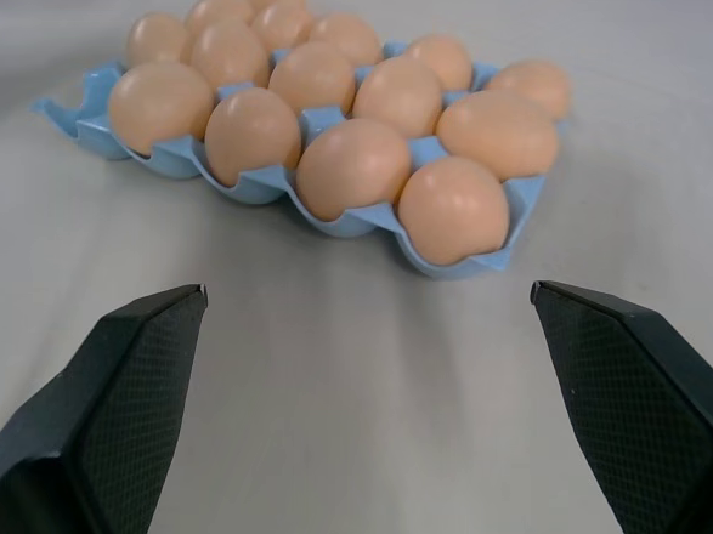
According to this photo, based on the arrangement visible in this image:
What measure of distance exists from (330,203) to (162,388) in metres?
0.112

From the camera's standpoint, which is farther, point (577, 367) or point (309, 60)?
point (309, 60)

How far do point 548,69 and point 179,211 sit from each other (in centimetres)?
18.4

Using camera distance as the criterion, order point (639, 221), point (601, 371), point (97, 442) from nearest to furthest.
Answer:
point (97, 442) → point (601, 371) → point (639, 221)

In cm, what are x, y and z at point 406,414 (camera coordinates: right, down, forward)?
(1.6, 4.7, 15.5)

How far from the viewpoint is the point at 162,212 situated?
21.5cm

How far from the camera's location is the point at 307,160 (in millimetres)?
183

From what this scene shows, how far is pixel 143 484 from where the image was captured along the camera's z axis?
0.069 m

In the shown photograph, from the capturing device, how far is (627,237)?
0.214 metres

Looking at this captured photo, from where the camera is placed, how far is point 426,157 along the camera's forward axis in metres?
0.191

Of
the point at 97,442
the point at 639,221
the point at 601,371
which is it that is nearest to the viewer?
the point at 97,442

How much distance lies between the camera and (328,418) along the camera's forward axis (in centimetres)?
15.3

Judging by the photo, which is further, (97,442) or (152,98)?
(152,98)

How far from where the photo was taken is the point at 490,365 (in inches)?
6.61

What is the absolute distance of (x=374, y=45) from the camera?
0.250 metres

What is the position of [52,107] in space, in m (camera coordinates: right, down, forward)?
(-0.146, -0.077, 0.226)

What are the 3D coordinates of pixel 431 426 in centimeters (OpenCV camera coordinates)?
(2.4, 5.0, 15.2)

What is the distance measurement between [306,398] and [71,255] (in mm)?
118

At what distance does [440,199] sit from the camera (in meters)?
0.163

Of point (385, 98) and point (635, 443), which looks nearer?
point (635, 443)

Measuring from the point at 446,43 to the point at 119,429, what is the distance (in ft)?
0.737

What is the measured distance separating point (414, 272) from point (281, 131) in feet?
0.255

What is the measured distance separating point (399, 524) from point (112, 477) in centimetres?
9.4
